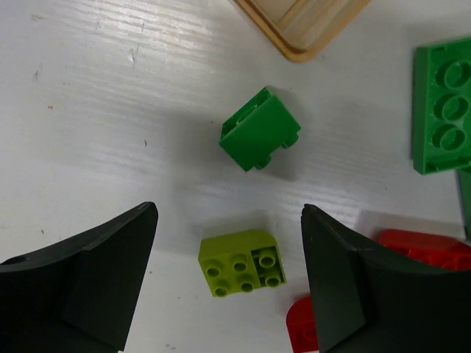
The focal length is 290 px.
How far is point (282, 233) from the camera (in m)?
0.18
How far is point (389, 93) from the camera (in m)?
0.15
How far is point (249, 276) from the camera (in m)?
0.17
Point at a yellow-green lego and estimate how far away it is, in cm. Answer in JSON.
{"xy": [239, 261], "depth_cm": 16.3}
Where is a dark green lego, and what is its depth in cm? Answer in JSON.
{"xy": [259, 130], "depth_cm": 12.4}
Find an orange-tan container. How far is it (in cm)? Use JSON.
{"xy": [302, 22], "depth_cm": 13.3}
